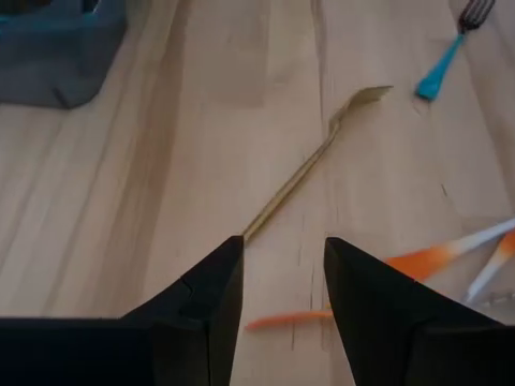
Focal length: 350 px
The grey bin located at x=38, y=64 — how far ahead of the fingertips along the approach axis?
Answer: 7.9 in in the pointing direction.
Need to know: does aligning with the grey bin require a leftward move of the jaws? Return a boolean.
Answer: True
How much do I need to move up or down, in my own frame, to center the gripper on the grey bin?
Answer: Moving 2.4 in up aligns it.
